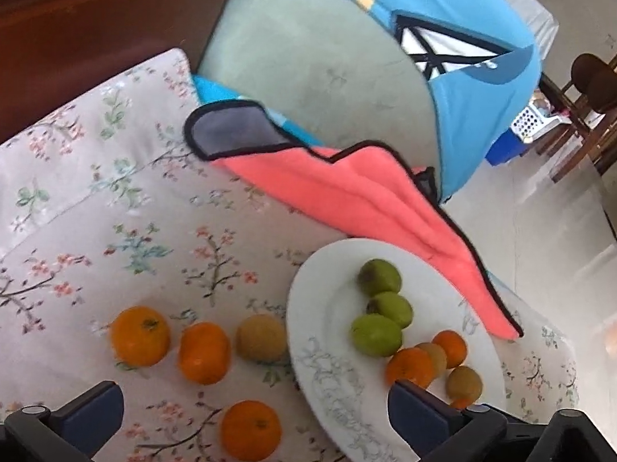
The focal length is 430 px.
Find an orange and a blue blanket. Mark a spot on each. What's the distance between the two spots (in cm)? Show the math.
Orange: at (251, 427), depth ≈ 20.0 cm
Blue blanket: at (476, 52), depth ≈ 31.0 cm
Difference across the image ≈ 34.7 cm
Depth difference = 31.0 - 20.0 = 11.0 cm
Total distance = √(difference across the image² + depth difference²) = √(34.7² + 11.0²) = 36.4 cm
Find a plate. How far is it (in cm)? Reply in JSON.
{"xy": [342, 386], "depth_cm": 25.8}
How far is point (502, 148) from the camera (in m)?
1.51
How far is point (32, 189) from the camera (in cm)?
23.8
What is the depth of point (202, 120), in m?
0.34
